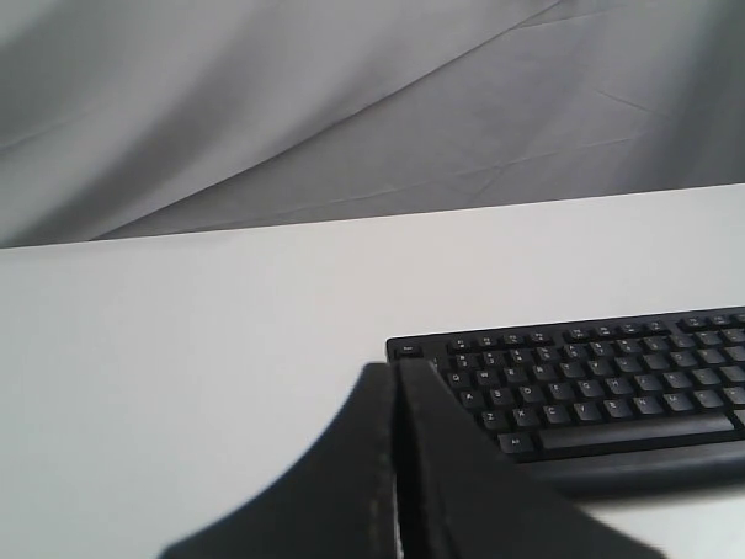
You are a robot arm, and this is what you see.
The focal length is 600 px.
Input: The distance from the gripper fingertips to the keyboard at column 611, row 406 is what, in centimeters? Round it.
Output: 27
